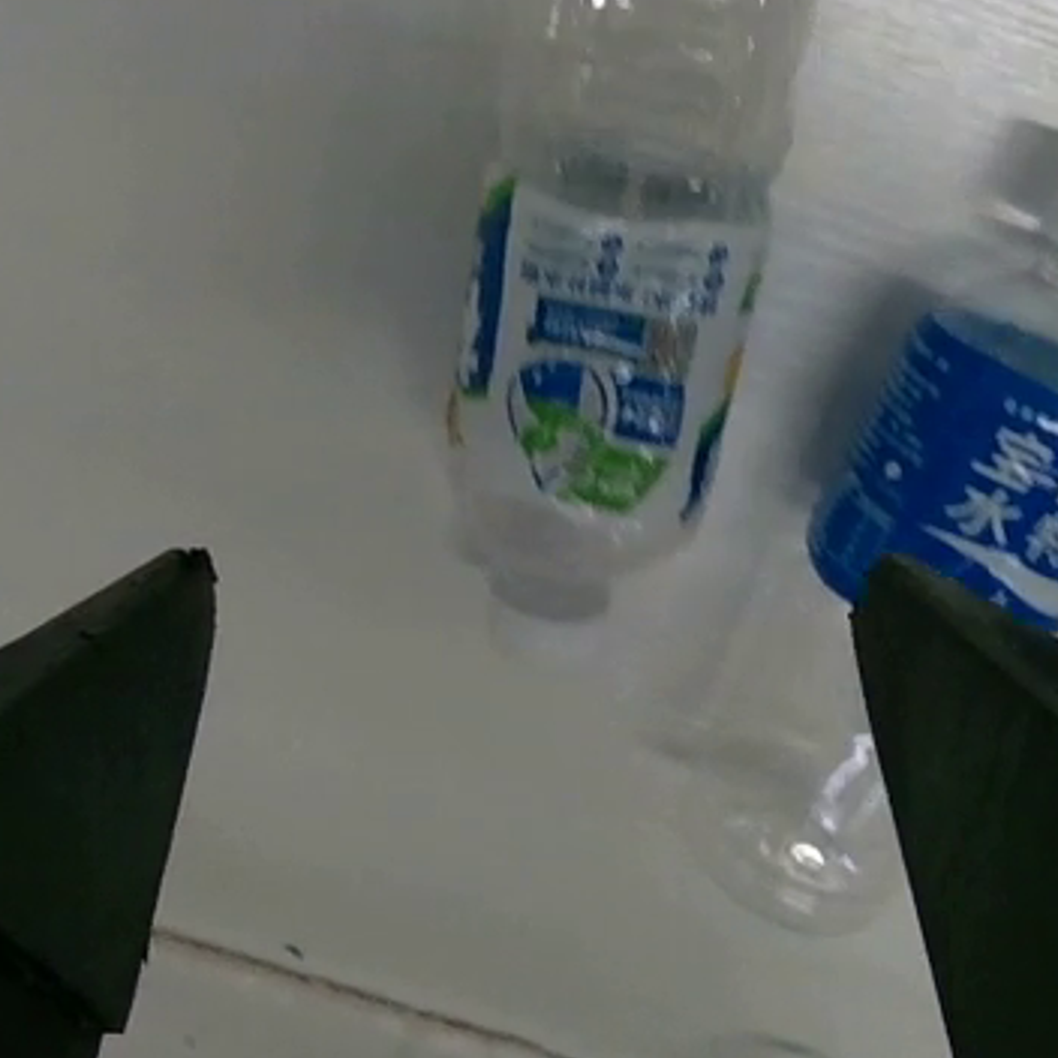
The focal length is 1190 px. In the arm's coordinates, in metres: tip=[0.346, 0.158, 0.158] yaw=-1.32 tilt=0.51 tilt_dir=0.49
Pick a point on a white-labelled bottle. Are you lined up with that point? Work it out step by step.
White-labelled bottle: pixel (611, 308)
Where the gripper would land: (600, 326)
Offset right in the picture ≈ 0.002 m
Offset up in the picture ≈ 0.004 m
Picture right, in the arm's axes = (cos(yaw), sin(yaw)) = (cos(-1.32), sin(-1.32)) = (0.248, -0.969)
Picture up, in the arm's axes = (-sin(yaw), cos(yaw)) = (0.969, 0.248)
Move = offset right * picture right + offset up * picture up = 0.002 * (0.248, -0.969) + 0.004 * (0.969, 0.248) = (0.004, -0.001) m
New position = tip + move = (0.346, 0.158) + (0.004, -0.001) = (0.350, 0.157) m
Distance to move = sqrt(0.004^2 + (-0.001)^2) = 0.004 m
Lined up (within 0.02 m)? 0.004 < 0.02, so yes
